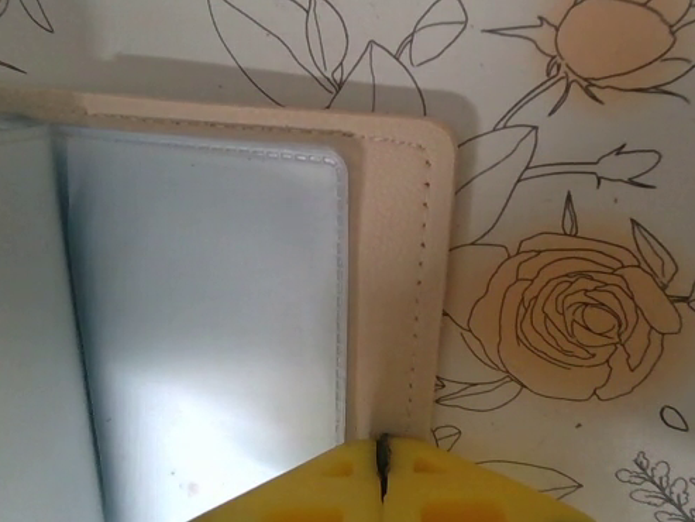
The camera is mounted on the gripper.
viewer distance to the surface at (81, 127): 9 cm.
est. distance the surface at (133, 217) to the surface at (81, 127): 2 cm.
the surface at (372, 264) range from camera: 8 cm.
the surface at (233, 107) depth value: 9 cm.
